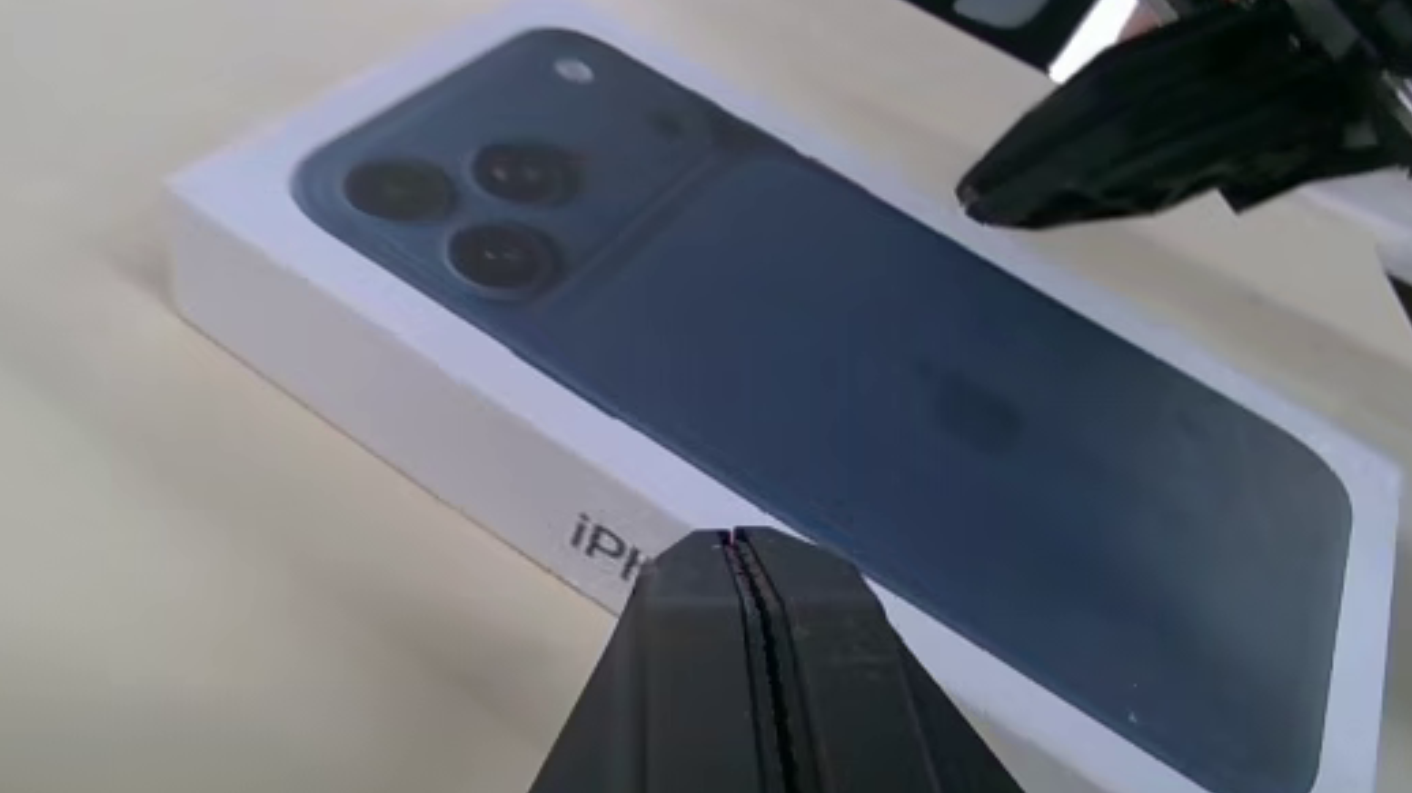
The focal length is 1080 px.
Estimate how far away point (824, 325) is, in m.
0.166
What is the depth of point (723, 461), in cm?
13.8
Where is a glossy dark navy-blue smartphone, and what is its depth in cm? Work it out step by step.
Location: (1099, 519)
Edge pixels: (415, 96), (1331, 663)
Size in the image = sqrt((1331 - 415)^2 + (663 - 96)^2) = 1077 px
Actual size ≈ 16.2 cm
Distance = focal length * actual size / size in the image = 1080 * 16.2 / 1077 = 16.2 cm
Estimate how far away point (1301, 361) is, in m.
0.354
